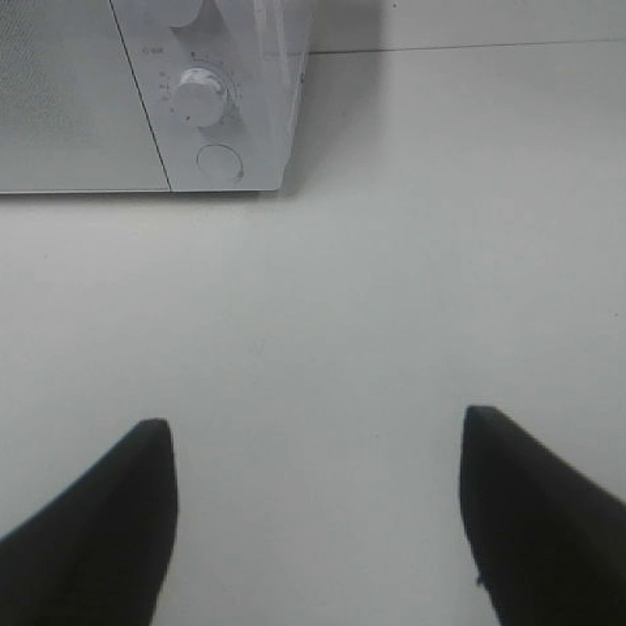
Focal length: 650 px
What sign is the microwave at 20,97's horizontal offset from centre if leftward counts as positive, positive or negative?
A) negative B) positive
B)
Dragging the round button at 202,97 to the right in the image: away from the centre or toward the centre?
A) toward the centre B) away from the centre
A)
